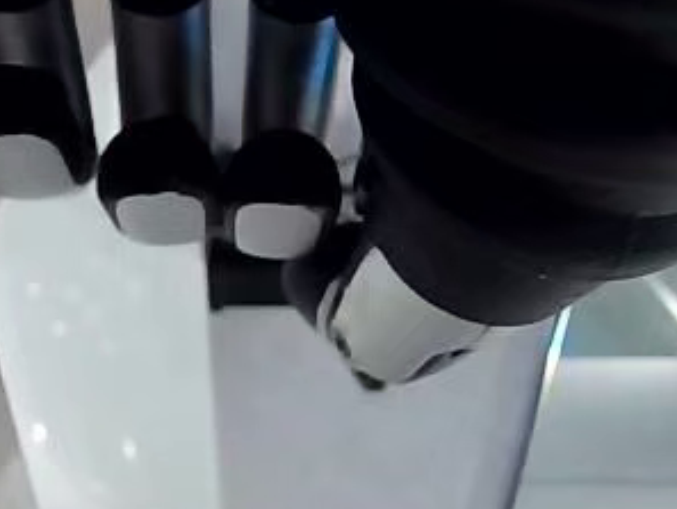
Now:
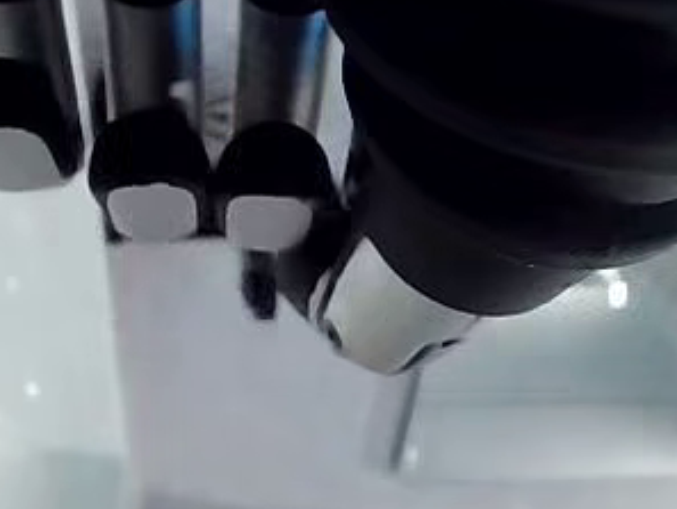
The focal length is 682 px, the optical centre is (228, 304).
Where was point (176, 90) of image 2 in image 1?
on the gripper
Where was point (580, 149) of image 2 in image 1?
on the gripper
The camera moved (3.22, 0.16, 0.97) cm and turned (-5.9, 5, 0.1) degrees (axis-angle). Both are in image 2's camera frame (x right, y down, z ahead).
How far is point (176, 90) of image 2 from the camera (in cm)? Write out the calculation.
Same point in image 1: it moves with the camera, so can't triangulate
Depth by eye: about 10.6 cm
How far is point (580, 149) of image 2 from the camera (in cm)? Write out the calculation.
Same point in image 1: it moves with the camera, so can't triangulate
Depth by eye: about 5.6 cm
